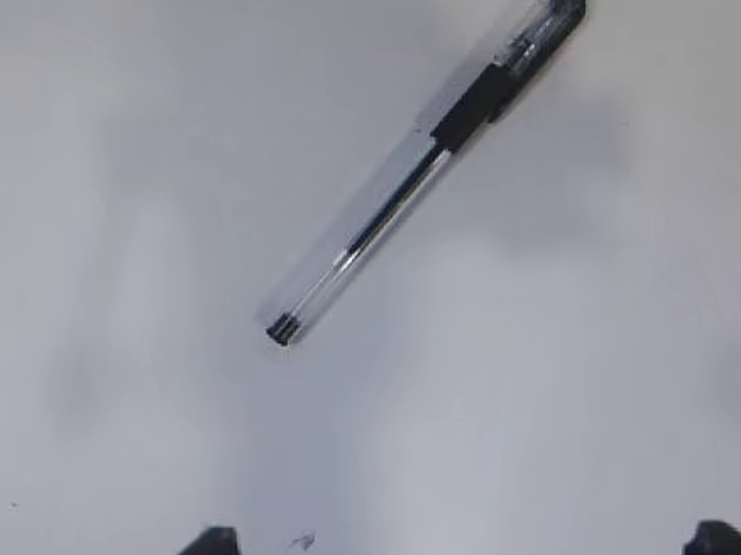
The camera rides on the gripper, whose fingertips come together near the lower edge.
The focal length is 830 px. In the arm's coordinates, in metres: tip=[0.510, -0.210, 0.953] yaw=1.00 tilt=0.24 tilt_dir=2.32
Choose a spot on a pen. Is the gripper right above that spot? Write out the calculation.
Pen: at (479, 109)
Going straight down, the gripper lands at: (424, 357)
Gap right in the picture ≈ 0.018 m
Gap up in the picture ≈ 0.079 m
Picture right, in the arm's axes = (cos(yaw), sin(yaw)) = (cos(1.00), sin(1.00)) = (0.540, 0.841)
Picture up, in the arm's axes = (-sin(yaw), cos(yaw)) = (-0.841, 0.540)
Move = gap right · picture right + gap up · picture up = 0.018 · (0.540, 0.841) + 0.079 · (-0.841, 0.540) = (-0.057, 0.058) m
New position = tip + move = (0.510, -0.210) + (-0.057, 0.058) = (0.453, -0.152) m
Distance to move = √((-0.057)² + 0.058²) = 0.081 m
Lined up (within 0.02 m)? 0.081 ≥ 0.02, so no
